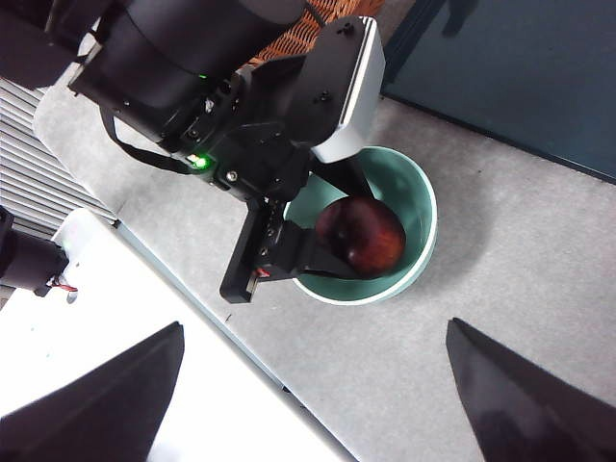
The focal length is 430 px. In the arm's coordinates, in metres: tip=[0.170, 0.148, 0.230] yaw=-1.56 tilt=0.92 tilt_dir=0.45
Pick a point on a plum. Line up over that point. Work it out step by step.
Plum: at (361, 236)
Where the gripper would land: (465, 392)
Gap right in the image ≈ -0.043 m
Gap up in the image ≈ 0.096 m
Image right, in the arm's axes = (cos(yaw), sin(yaw)) = (cos(-1.56), sin(-1.56)) = (0.011, -1.000)
Image up, in the arm's axes = (-sin(yaw), cos(yaw)) = (1.000, 0.011)
Move = gap right * image right + gap up * image up = -0.043 * (0.011, -1.000) + 0.096 * (1.000, 0.011) = (0.096, 0.044) m
New position = tip + move = (0.170, 0.148) + (0.096, 0.044) = (0.266, 0.192) m
Distance to move = sqrt(0.096^2 + 0.044^2) = 0.106 m
Lined up to begin with (within 0.02 m)? 0.106 >= 0.02, so no
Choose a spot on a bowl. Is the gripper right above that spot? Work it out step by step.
Bowl: at (422, 197)
Where the gripper would land: (465, 392)
Gap right in the image ≈ -0.003 m
Gap up in the image ≈ 0.124 m
Image right, in the arm's axes = (cos(yaw), sin(yaw)) = (cos(-1.56), sin(-1.56)) = (0.011, -1.000)
Image up, in the arm's axes = (-sin(yaw), cos(yaw)) = (1.000, 0.011)
Move = gap right * image right + gap up * image up = -0.003 * (0.011, -1.000) + 0.124 * (1.000, 0.011) = (0.124, 0.004) m
New position = tip + move = (0.170, 0.148) + (0.124, 0.004) = (0.294, 0.152) m
Distance to move = sqrt(0.124^2 + 0.004^2) = 0.124 m
Lined up (within 0.02 m)? 0.124 >= 0.02, so no
